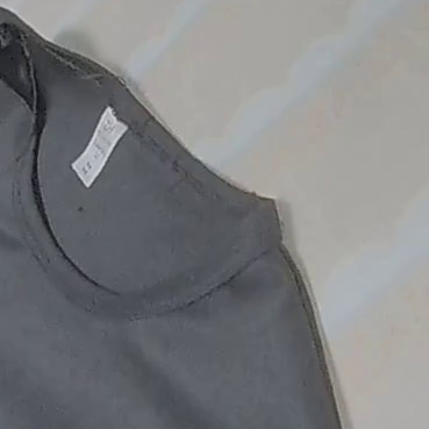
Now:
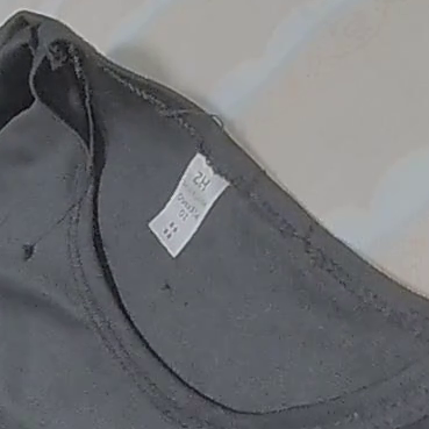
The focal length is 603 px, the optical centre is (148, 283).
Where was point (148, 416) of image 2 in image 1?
[60, 305]
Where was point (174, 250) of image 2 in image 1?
[88, 181]
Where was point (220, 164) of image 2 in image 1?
[122, 114]
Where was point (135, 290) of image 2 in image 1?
[58, 214]
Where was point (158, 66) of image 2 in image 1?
[90, 46]
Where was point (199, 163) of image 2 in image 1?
[108, 114]
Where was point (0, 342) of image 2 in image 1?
out of view
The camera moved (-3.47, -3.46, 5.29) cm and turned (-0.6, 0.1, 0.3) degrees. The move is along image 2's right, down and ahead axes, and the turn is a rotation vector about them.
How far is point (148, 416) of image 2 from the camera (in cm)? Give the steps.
Match in image 1: (60, 305)
Lens distortion: small
Corrected for the turn = (60, 305) rotated by (0.6, -0.1, -0.3) degrees = (59, 299)
Shift in y = 299 - 416 = -117 px
Pixels from centre = 299 - 283 = 16 px
Depth = (focal length × move down - pixels from centre × move ahead) / shift = (603 × (-3.46) - 16 × 5.29) / (-117) = (-2086.38 - 84.64) / (-117) = -2171.02 / (-117) = 18.6 cm
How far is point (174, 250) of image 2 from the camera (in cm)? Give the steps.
Match in image 1: (88, 181)
Lens distortion: small
Corrected for the turn = (88, 181) rotated by (0.6, -0.1, -0.3) degrees = (86, 175)
Shift in x = 86 - 174 = -88 px
Pixels from centre = 86 - 148 = -62 px
Depth = (focal length × move right - pixels from centre × move ahead) / shift = (603 × (-3.47) - (-62) × 5.29) / (-88) = (-2092.41 - (-327.98)) / (-88) = -1764.43 / (-88) = 20.1 cm
